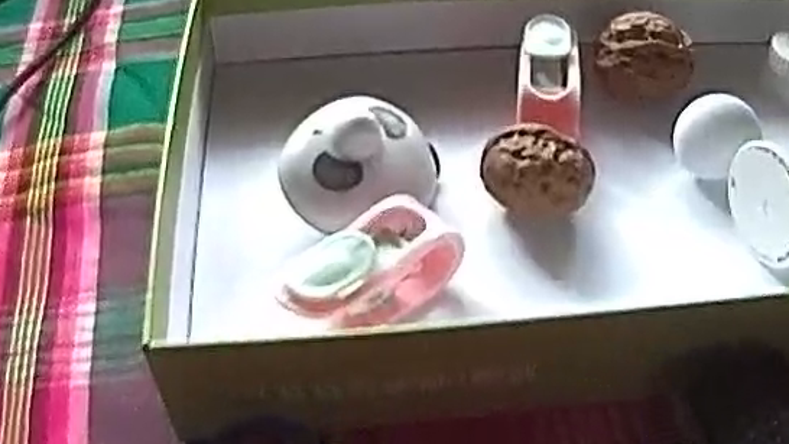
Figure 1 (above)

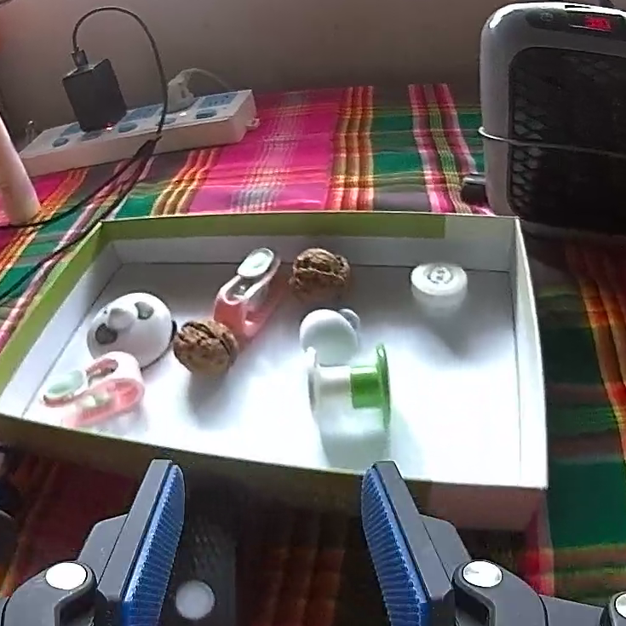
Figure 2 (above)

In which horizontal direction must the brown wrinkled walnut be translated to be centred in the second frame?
Right.

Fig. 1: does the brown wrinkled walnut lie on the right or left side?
Right.

